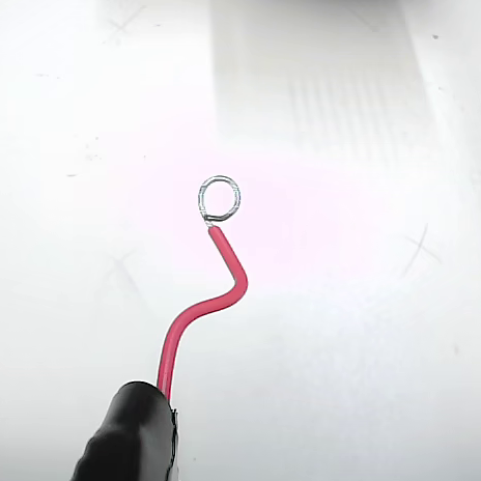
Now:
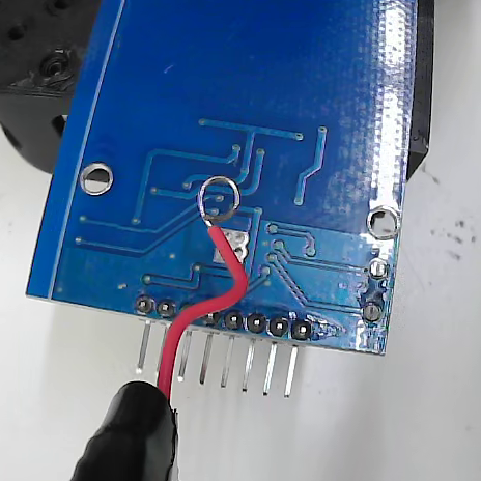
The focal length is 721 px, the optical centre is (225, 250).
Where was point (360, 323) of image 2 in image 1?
out of view
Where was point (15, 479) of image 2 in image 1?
[186, 202]
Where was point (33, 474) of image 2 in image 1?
[205, 192]
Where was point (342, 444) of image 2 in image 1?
[457, 121]
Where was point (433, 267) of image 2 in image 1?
[471, 14]
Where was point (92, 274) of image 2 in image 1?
out of view
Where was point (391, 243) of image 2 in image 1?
out of view
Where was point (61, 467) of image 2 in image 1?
[231, 179]
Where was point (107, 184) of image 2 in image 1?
out of view
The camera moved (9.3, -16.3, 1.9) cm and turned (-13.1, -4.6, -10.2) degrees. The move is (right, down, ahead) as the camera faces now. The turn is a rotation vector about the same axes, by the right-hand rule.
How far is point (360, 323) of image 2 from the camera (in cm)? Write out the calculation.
Same point in image 1: out of view, so can't triangulate
Estimated depth ≈ 16.7 cm
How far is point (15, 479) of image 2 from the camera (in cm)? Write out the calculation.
Same point in image 1: (186, 202)
Lens distortion: too large to triangulate
Estimated depth ≈ 23.9 cm
